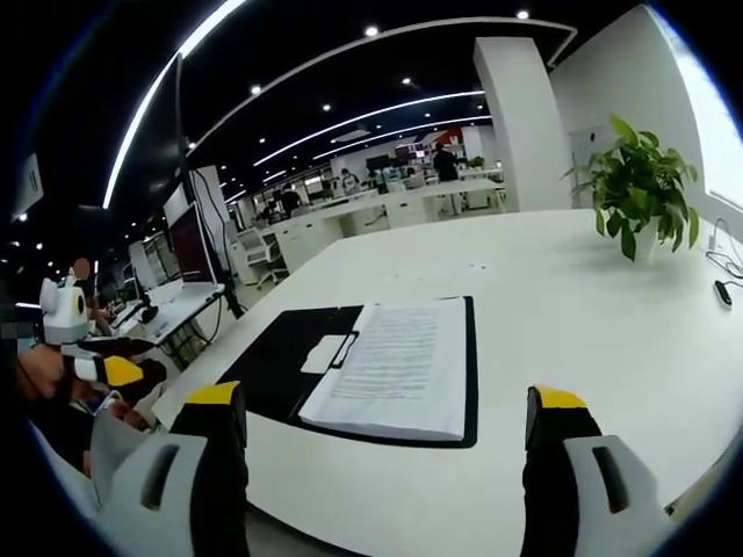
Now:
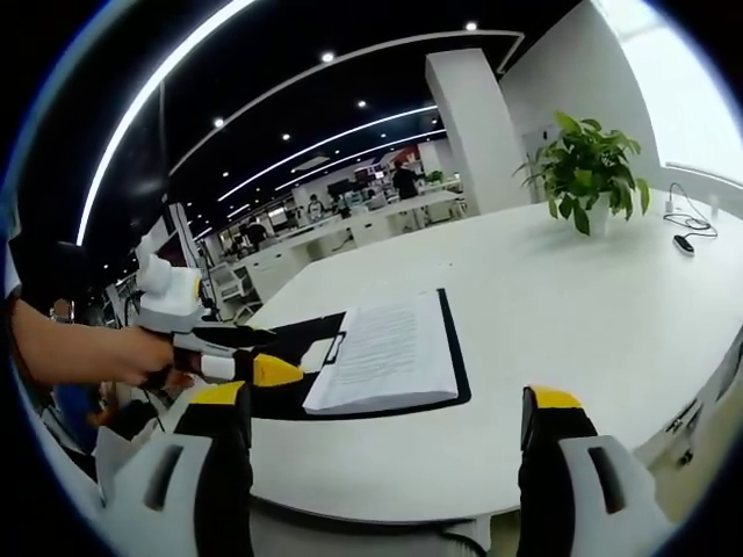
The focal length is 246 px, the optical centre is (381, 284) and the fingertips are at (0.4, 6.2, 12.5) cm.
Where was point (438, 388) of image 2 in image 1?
[443, 426]
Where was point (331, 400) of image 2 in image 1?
[329, 415]
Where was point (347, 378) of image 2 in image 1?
[350, 392]
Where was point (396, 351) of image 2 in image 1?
[408, 369]
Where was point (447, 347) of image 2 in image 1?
[463, 374]
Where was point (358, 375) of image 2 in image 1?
[362, 390]
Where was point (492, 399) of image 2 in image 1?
[500, 439]
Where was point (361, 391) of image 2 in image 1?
[362, 412]
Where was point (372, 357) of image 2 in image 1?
[380, 372]
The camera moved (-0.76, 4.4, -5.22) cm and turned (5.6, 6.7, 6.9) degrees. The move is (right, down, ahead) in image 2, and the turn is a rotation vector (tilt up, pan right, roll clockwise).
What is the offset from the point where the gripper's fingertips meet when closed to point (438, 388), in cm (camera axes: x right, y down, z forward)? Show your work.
Match in image 1: (443, 426)
Lens distortion: too large to triangulate
Depth ~ 27.3 cm
Right of the camera ~ 6.9 cm
Down from the camera ~ 12.5 cm
Offset = (right, down, depth) - fingertips = (6.9, 12.5, 27.3) - (0.4, 6.2, 12.5) = (6.5, 6.3, 14.8) cm
Would closing now pinch that exact spot? no
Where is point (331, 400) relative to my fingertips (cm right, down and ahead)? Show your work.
Match in image 1: (329, 415)
Lens distortion: too large to triangulate
Depth ~ 30.9 cm
Right of the camera ~ -7.0 cm
Down from the camera ~ 16.2 cm
Offset = (right, down, depth) - fingertips = (-7.0, 16.2, 30.9) - (0.4, 6.2, 12.5) = (-7.4, 10.0, 18.4) cm
Would closing now pinch that exact spot? no
